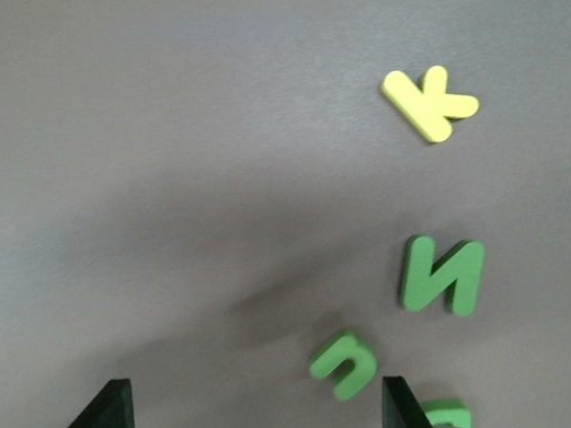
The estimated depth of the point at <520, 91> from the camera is 17 cm.
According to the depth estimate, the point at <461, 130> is 17 cm from the camera.
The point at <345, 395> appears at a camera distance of 18 cm.
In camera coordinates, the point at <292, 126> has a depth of 17 cm.
